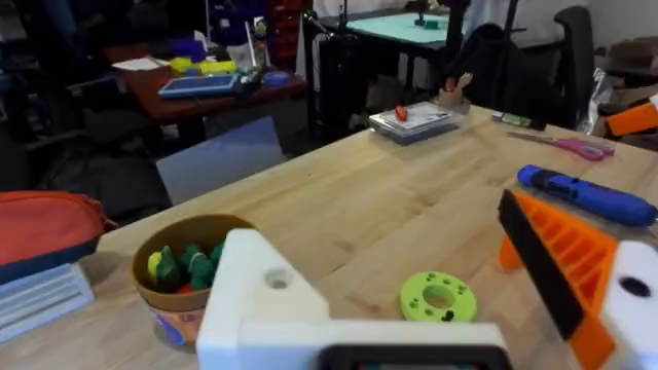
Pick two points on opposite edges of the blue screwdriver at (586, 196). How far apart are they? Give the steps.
Physical size ~ 4.6 cm
Edge pixels: (583, 209), (591, 182)
Size in pixels = sqrt((591 - 583)**2 + (209 - 182)**2) = 28 px
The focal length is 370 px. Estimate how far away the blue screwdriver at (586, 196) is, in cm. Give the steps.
Depth = focal length * physical size / size in pixels = 370 * 4.6 / 28 = 60.8 cm
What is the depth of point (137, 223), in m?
0.626
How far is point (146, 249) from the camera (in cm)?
42.4
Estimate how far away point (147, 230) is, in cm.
61.0
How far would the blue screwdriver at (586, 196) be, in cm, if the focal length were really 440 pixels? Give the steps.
Depth = focal length * physical size / size in pixels = 440 * 4.6 / 28 = 72.3 cm
